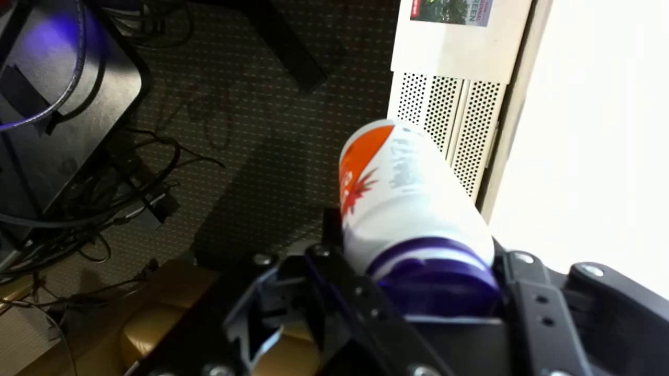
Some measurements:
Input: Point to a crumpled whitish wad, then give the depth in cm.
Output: Not in frame
